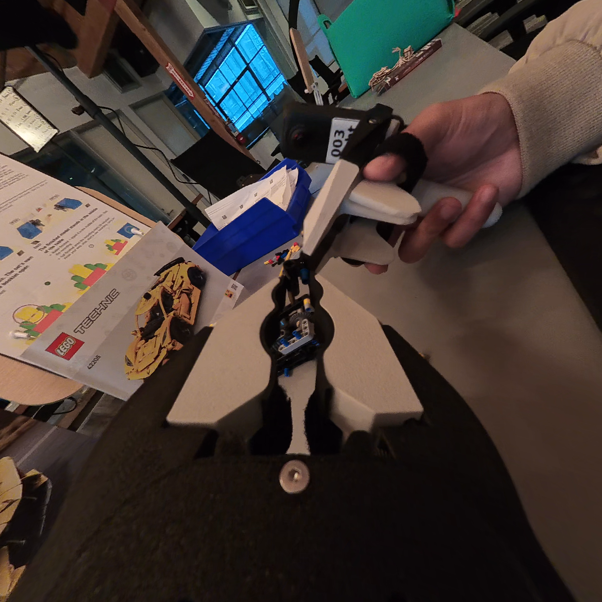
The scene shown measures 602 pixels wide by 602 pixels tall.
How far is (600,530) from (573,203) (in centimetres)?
18.9

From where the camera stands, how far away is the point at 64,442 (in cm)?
32.9

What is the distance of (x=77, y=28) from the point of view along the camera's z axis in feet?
11.154

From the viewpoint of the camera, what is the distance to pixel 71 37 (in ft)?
10.722

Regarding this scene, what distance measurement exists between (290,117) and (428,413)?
25.0 centimetres

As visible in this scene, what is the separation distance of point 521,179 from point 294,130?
0.609ft

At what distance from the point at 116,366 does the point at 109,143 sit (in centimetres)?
509.3

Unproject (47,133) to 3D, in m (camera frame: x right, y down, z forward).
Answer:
(-1.854, -1.222, 1.845)

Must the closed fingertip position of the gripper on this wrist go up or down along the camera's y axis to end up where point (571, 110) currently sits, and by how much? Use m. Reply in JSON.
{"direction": "up", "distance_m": 0.114}

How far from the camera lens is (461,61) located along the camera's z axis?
573 millimetres

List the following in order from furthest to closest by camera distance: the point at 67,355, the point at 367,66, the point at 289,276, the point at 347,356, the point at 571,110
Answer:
the point at 367,66 > the point at 67,355 > the point at 571,110 > the point at 289,276 > the point at 347,356

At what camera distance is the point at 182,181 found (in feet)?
15.055

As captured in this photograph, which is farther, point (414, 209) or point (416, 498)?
point (414, 209)

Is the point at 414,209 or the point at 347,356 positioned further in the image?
the point at 414,209

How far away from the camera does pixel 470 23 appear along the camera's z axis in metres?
0.952

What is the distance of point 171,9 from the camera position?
158.13 inches

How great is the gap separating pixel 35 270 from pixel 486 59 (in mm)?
868

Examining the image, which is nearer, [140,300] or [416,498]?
[416,498]

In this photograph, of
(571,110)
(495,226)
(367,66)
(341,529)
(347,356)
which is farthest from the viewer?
(367,66)

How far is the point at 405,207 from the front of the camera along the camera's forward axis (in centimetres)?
14.9

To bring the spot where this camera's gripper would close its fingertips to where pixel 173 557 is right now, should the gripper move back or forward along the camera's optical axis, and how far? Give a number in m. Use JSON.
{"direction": "back", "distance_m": 0.113}

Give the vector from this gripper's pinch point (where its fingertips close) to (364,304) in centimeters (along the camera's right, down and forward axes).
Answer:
(6.8, 1.8, 11.9)

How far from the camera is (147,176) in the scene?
419.7 centimetres

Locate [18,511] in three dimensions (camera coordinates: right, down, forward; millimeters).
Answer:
(-315, 235, 282)

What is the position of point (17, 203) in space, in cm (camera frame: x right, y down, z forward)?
(-44.9, -15.4, 40.0)

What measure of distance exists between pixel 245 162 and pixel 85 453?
5.259ft

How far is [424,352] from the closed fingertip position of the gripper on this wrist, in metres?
0.119
